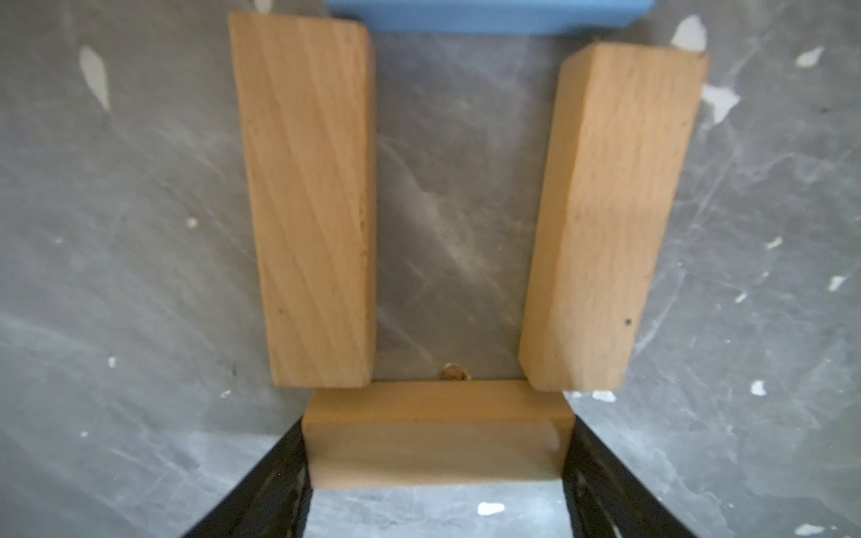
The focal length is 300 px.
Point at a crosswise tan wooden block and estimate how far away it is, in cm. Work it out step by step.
Position in the image: (435, 432)
Edges: (304, 435), (573, 426)
Size in pixels = √((573 - 304)² + (435 - 426)²) = 269 px
True size ≈ 7.3 cm
Depth = focal length × true size / size in pixels = 300 × 7.3 / 269 = 8.1 cm
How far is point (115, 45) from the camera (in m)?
0.07
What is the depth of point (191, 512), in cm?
10.9
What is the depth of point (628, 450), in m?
0.11
